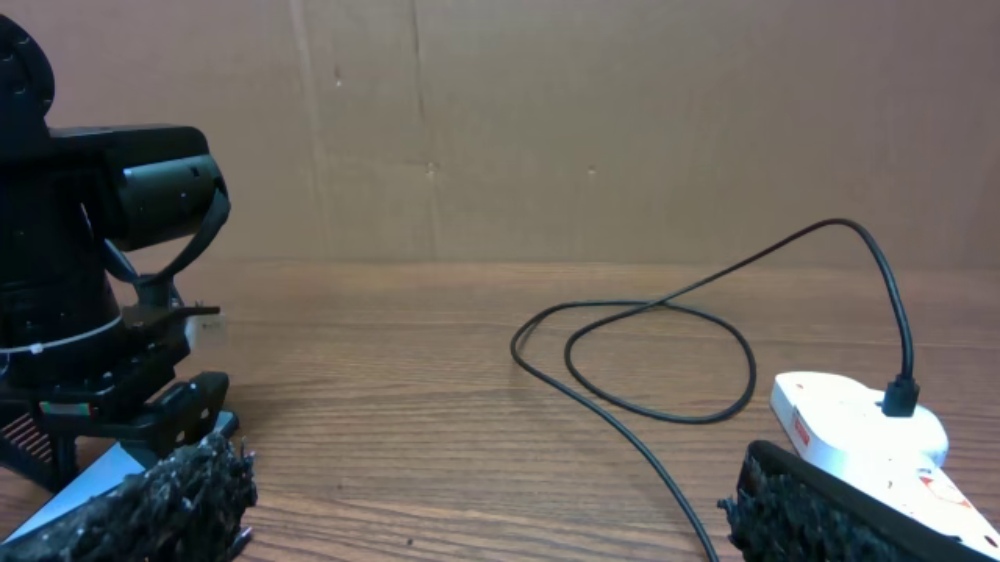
> Tell me how far the end effector's fingertips are from the white strip at pixel (36, 348). Use inches. Return JSON.
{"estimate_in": 11}
> lateral delta fingertips to the connector at pixel (903, 391)
Use inches. Return JSON. Use signs: + is right.
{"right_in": 9}
